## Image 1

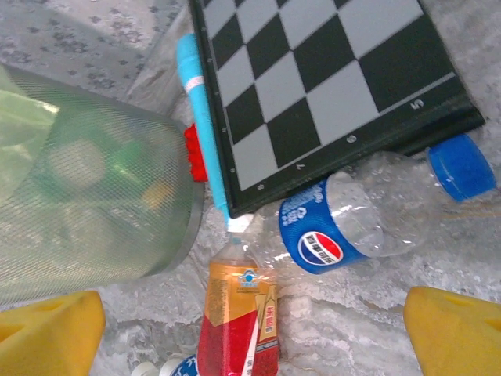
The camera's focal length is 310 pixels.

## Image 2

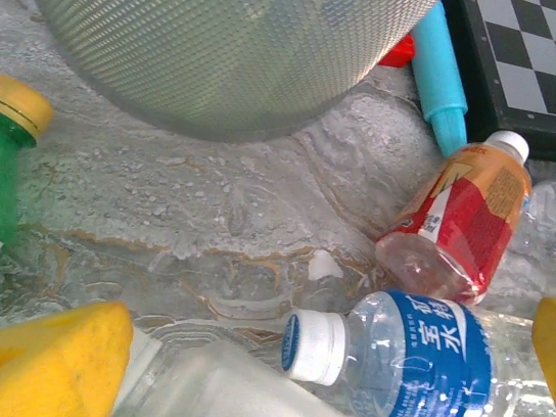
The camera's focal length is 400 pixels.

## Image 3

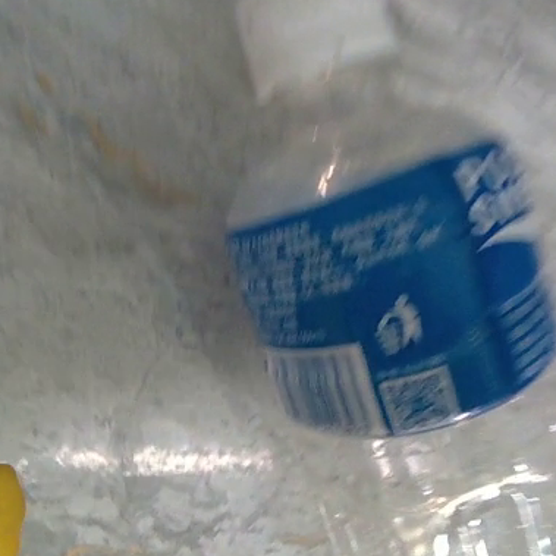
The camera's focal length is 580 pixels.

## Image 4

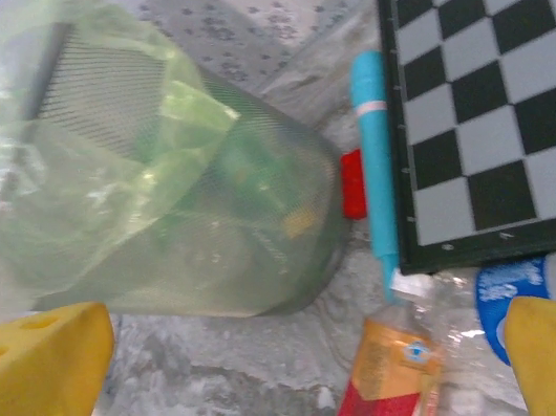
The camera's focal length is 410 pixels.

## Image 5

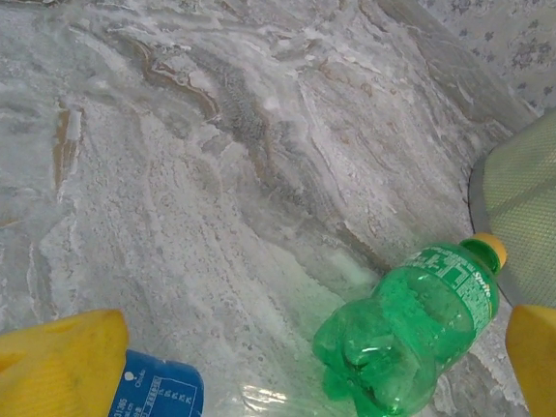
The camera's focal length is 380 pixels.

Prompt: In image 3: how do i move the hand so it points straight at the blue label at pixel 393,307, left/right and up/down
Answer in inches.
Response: Right by 0.6 inches / up by 1.0 inches.

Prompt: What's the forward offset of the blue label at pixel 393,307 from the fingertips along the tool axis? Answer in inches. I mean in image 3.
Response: ~0.7 inches.

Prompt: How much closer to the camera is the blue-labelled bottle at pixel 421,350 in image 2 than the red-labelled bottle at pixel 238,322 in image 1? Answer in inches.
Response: 2.2 inches.

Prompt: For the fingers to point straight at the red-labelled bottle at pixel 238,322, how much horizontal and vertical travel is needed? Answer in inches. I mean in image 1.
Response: Left by 0.4 inches / down by 4.5 inches.

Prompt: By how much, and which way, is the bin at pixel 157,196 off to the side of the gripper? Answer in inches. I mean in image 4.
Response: Left by 3.8 inches.

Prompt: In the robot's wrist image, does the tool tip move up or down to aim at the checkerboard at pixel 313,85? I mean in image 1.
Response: Up.

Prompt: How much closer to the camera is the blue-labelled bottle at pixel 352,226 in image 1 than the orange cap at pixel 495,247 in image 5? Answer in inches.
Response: 4.0 inches.

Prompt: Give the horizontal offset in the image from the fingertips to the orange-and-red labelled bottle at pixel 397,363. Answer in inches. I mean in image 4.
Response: Right by 2.3 inches.

